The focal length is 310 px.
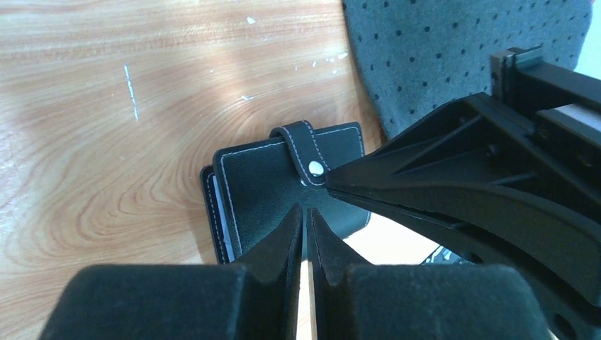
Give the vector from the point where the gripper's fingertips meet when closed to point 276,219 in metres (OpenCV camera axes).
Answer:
(-0.015, 0.006, 0.014)

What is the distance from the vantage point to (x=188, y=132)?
0.15 meters

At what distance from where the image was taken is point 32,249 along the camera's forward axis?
11.5cm

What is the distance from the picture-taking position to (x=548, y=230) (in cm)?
8.0

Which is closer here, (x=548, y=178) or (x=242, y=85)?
(x=548, y=178)

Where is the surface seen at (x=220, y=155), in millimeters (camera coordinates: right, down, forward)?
(-39, -8, 140)

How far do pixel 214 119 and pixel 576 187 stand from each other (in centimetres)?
14.3

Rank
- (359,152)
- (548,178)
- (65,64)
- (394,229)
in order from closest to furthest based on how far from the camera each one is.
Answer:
1. (548,178)
2. (65,64)
3. (359,152)
4. (394,229)

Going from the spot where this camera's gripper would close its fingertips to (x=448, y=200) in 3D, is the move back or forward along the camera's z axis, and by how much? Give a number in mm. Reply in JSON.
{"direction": "back", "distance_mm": 39}

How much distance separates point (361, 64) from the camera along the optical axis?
20.9 cm

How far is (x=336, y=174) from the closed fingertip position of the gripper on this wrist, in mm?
27

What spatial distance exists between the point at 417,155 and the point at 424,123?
24 millimetres

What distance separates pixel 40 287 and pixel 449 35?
0.28 metres

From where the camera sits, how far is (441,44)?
9.17 inches

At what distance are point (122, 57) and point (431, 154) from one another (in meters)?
0.14

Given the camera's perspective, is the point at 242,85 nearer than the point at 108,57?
No

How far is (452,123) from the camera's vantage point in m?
0.15

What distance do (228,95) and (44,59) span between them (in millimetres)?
73

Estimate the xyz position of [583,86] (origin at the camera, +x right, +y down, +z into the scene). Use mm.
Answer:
(90, -28, 98)

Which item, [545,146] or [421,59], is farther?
[421,59]

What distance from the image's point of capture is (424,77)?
24.2 centimetres

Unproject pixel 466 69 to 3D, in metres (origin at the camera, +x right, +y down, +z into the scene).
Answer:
(0.133, -0.086, 0.250)

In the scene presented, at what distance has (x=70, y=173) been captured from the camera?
12.0cm

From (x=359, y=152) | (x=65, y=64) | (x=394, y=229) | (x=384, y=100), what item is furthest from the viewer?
(x=394, y=229)

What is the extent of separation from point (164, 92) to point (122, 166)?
0.04 m

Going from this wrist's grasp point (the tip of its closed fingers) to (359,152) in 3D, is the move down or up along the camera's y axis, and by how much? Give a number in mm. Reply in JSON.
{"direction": "up", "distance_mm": 32}

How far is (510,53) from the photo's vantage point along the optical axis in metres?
0.12
